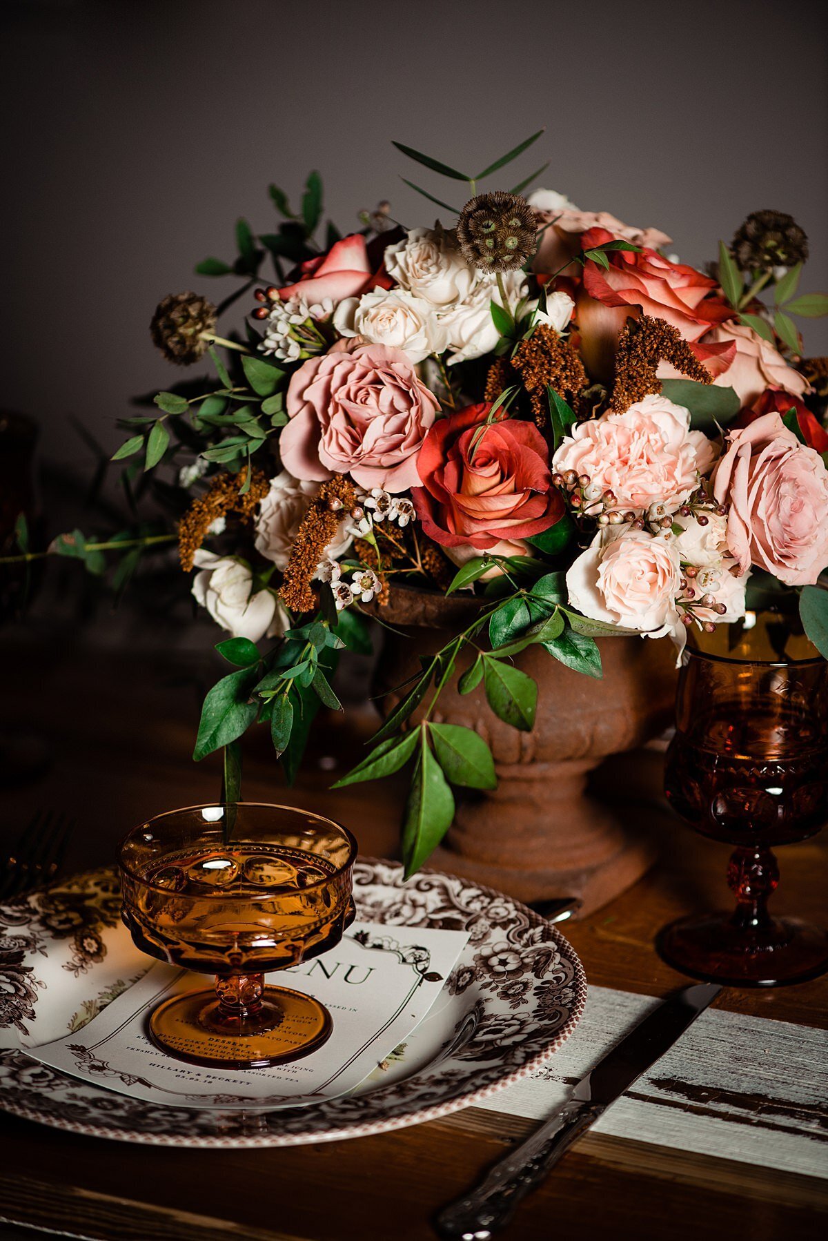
Query: The vase pedestal foot at (560, 856) or the goblet foot at (240, 1028) bigger?
Result: The vase pedestal foot.
Query: will need to grip the blush carnation at (639, 454), how wide is it
Round it.
Result: Approximately 7 cm.
Query: Estimate the terracotta compote vase at (541, 761)'s real width, not how big it looks in the image. Round it.
Result: Approximately 16 cm.
Query: What is the longest dimension of the white menu card at (335, 978)? Round it.
Result: Approximately 18 cm.
